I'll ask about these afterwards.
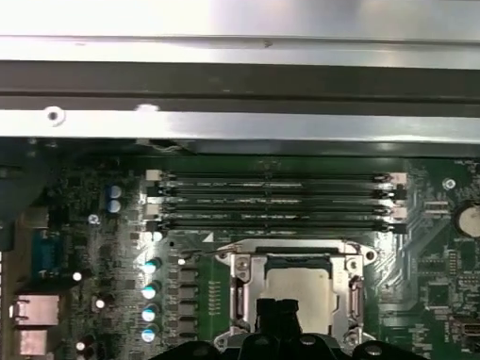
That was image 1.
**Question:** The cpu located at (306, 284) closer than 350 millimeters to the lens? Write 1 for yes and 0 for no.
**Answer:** 1

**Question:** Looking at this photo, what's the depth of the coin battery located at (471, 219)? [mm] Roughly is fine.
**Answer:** 232 millimeters.

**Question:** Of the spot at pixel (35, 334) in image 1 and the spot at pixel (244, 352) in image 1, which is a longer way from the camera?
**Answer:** The spot at pixel (35, 334) in image 1.

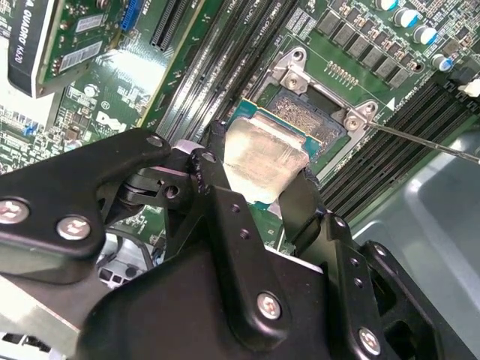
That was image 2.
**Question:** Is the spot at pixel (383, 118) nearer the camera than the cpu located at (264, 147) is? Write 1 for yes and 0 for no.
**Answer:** 0

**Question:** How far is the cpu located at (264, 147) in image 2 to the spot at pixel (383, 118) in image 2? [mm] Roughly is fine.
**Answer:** 92 millimeters.

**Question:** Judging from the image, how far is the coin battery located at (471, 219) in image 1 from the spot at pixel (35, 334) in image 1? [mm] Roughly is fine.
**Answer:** 268 millimeters.

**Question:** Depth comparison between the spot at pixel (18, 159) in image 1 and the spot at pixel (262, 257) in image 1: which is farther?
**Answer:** The spot at pixel (262, 257) in image 1.

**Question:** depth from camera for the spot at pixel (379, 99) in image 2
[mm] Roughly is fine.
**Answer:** 178 millimeters.

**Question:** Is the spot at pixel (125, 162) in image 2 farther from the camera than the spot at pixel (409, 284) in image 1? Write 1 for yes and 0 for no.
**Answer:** 0

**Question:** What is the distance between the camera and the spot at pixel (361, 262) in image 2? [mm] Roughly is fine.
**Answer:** 97 millimeters.

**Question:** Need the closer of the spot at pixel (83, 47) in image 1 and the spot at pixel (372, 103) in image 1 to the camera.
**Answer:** The spot at pixel (372, 103) in image 1.

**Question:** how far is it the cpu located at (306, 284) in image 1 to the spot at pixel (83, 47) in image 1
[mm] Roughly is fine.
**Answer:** 223 millimeters.

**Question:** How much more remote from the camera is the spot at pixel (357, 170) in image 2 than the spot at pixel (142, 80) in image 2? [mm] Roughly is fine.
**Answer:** 30 millimeters.

